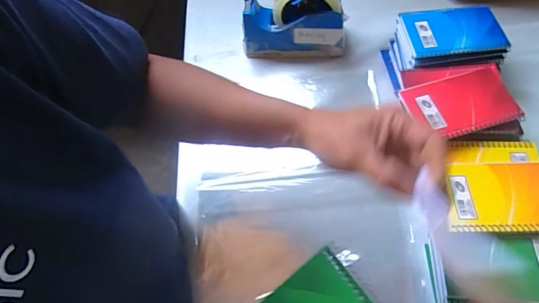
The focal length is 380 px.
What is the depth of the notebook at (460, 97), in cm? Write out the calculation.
Edge pixels: (405, 109), (504, 81)
Real span ≈ 13.1 cm
Apparent span = √((504 - 405)² + (109 - 81)²) = 103 px
Distance = focal length · real span / apparent span = 380 · 13.1 / 103 = 48.3 cm
